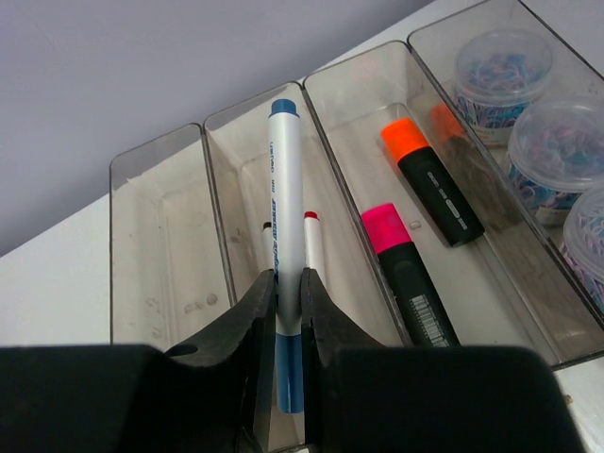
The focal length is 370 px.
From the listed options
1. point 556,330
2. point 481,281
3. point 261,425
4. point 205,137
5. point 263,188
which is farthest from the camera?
point 263,188

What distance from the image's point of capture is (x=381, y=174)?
283 millimetres

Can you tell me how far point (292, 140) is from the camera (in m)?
0.146

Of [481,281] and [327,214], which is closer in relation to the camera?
[481,281]

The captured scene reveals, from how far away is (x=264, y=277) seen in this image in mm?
131

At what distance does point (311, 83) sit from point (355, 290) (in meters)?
0.156

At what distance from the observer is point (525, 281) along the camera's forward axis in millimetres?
215

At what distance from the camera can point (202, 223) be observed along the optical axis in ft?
1.001

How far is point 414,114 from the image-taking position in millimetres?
295

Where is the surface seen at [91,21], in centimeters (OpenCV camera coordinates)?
(-15.5, -15.2, 26.9)

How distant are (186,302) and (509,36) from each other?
0.948 ft

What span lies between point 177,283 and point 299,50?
0.241m

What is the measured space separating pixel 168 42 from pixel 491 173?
0.264 meters

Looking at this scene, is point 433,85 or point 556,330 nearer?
point 556,330

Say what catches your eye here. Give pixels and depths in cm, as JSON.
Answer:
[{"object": "blue-capped pen", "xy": [286, 189], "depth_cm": 14.3}, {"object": "narrow bin", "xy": [235, 213], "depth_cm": 26.6}]

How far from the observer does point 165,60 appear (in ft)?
1.021

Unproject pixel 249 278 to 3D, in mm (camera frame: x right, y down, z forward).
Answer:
(-36, 33, 250)

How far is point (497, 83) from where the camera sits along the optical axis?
0.235m
